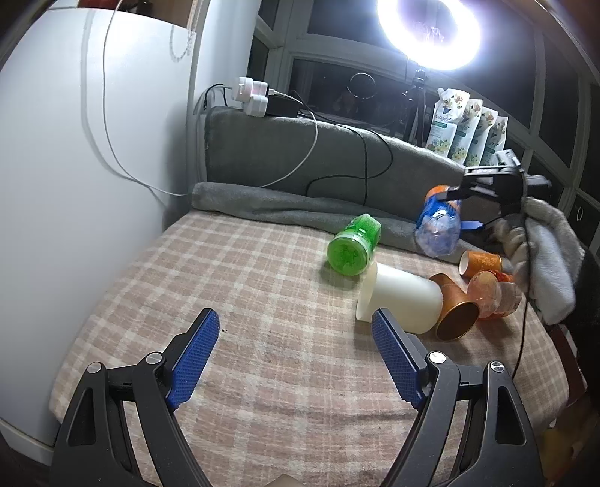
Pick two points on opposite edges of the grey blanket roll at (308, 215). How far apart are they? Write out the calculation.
Real size ≈ 5.7 cm
Edge pixels: (306, 226), (312, 197)
Size in pixels = sqrt((312 - 306)^2 + (226 - 197)^2) = 30 px
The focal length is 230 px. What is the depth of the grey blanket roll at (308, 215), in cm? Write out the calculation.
Depth = focal length * real size / size in pixels = 230 * 5.7 / 30 = 43.7 cm
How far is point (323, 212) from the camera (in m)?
0.444
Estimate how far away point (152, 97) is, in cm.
27.6
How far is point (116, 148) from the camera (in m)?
0.244
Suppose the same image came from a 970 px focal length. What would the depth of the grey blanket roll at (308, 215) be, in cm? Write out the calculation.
Depth = focal length * real size / size in pixels = 970 * 5.7 / 30 = 184.3 cm
